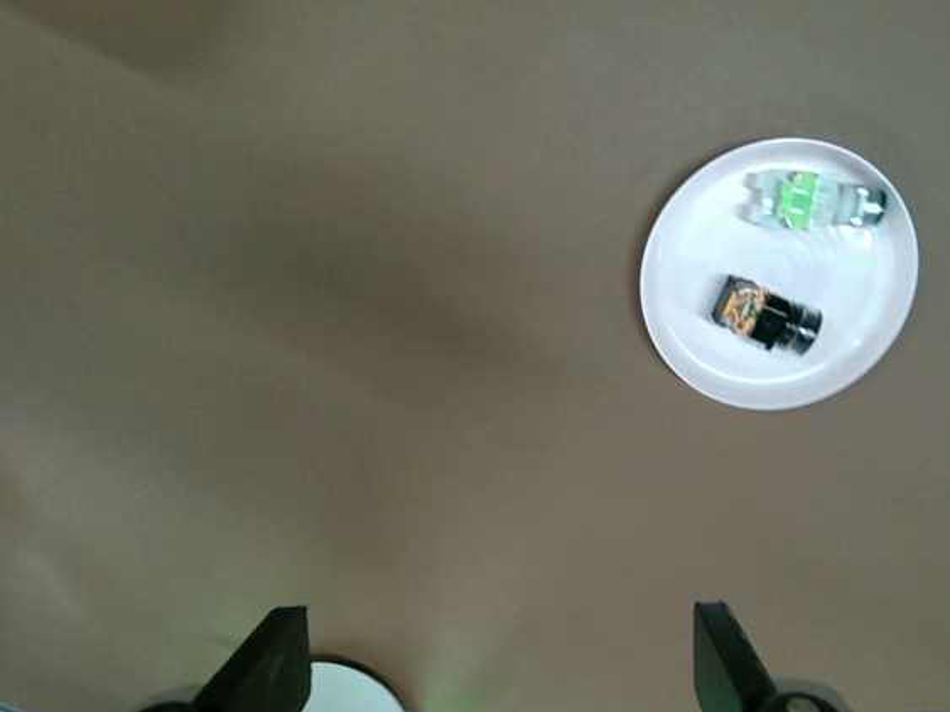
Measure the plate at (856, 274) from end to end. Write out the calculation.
Physical size: about 18.3 cm
Edge pixels: (642, 274), (917, 274)
Size in pixels = 917 - 642 = 275 px
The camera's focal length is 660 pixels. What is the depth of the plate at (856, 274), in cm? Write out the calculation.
Depth = focal length * physical size / size in pixels = 660 * 18.3 / 275 = 43.9 cm
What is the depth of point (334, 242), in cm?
46.7
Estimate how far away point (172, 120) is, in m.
0.448
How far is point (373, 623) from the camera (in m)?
0.572
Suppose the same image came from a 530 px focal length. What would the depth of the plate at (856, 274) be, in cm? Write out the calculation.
Depth = focal length * physical size / size in pixels = 530 * 18.3 / 275 = 35.3 cm
